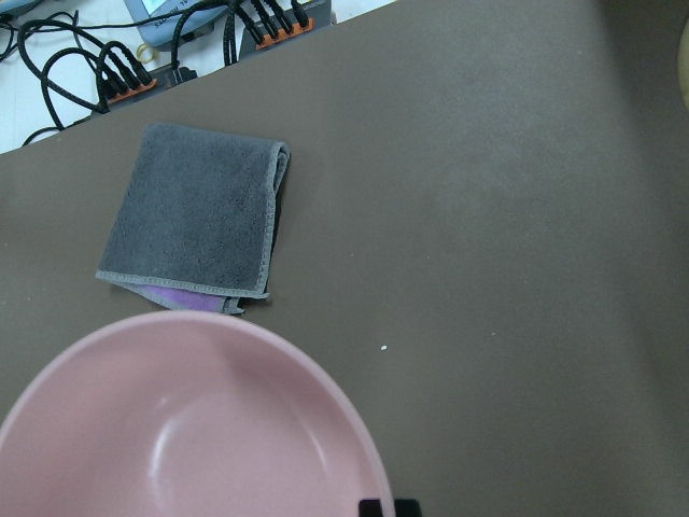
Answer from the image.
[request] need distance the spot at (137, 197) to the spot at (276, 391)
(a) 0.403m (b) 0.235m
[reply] b
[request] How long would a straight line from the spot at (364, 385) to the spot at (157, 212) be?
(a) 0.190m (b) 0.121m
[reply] a
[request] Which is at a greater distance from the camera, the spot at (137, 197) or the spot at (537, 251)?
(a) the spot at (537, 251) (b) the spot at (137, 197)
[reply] b
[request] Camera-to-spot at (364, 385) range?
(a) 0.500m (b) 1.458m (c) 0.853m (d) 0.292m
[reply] d
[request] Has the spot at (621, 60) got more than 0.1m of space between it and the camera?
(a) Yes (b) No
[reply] a
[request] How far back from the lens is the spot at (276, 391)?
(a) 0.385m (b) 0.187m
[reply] b
